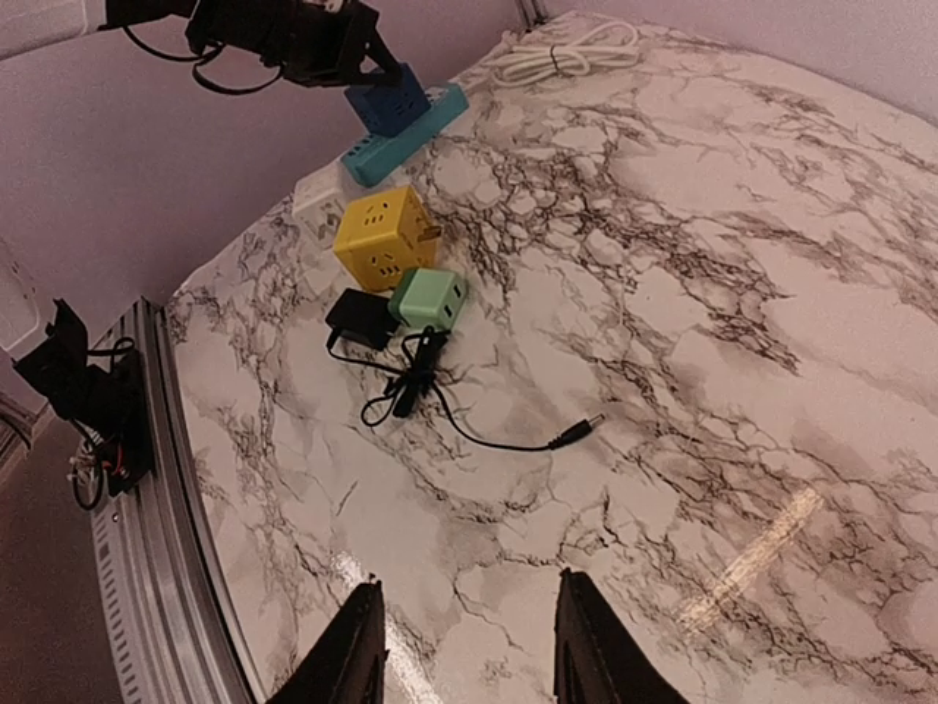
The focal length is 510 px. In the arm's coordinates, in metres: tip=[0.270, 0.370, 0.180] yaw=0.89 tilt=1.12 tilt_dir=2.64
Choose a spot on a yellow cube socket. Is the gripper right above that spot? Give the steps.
Yellow cube socket: pixel (381, 235)
Going straight down, the gripper lands at: (582, 637)
Gap right in the picture ~ -0.100 m
Gap up in the picture ~ 0.270 m
Picture right, in the arm's axes = (cos(yaw), sin(yaw)) = (cos(0.89), sin(0.89)) = (0.629, 0.777)
Picture up, in the arm's axes = (-sin(yaw), cos(yaw)) = (-0.777, 0.629)
Move = gap right * picture right + gap up * picture up = -0.100 * (0.629, 0.777) + 0.270 * (-0.777, 0.629) = (-0.273, 0.092) m
Target = tip + move = (0.270, 0.370) + (-0.273, 0.092) = (-0.003, 0.462) m
Distance to move = sqrt((-0.273)**2 + 0.092**2) = 0.288 m
Lined up (within 0.02 m)? 0.288 >= 0.02, so no
